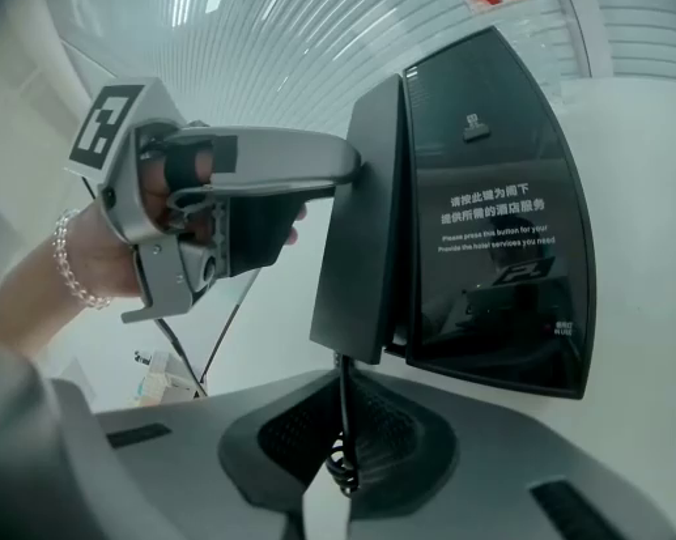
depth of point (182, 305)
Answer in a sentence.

From the lens, point (182, 305) is about 105 mm away.

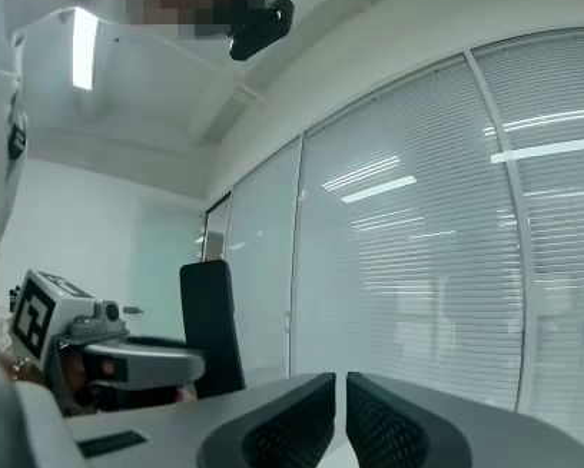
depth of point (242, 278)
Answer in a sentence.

From the lens, point (242, 278) is about 1692 mm away.

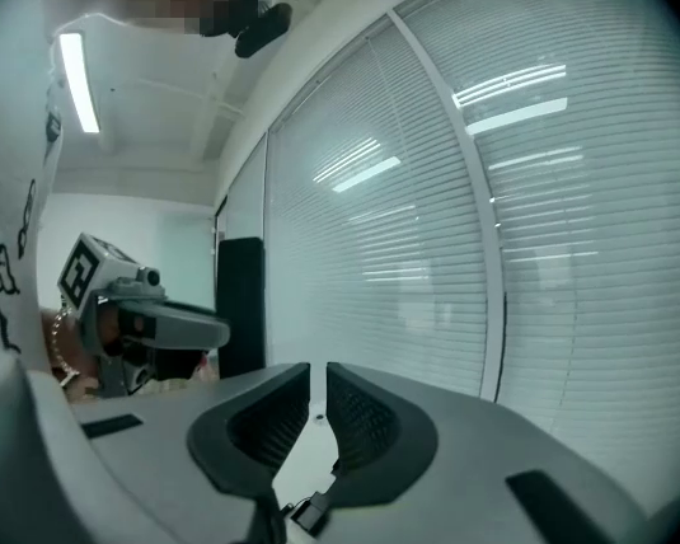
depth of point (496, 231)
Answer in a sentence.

From the lens, point (496, 231) is about 323 mm away.

